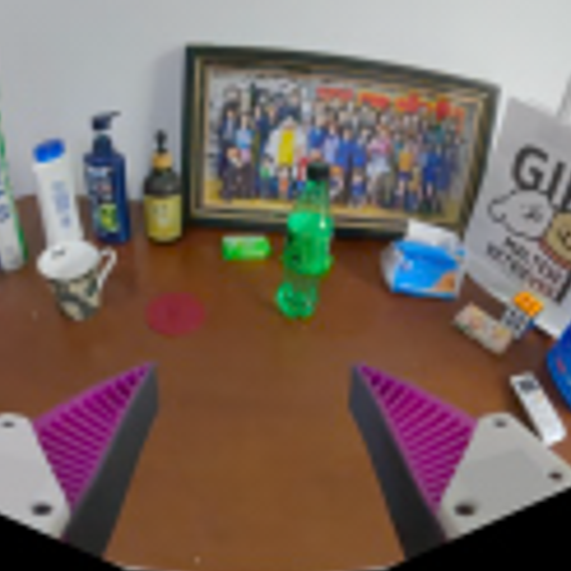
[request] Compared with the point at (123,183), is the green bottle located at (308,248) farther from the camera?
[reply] Nope.
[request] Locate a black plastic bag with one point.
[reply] I can't find the black plastic bag in this picture.
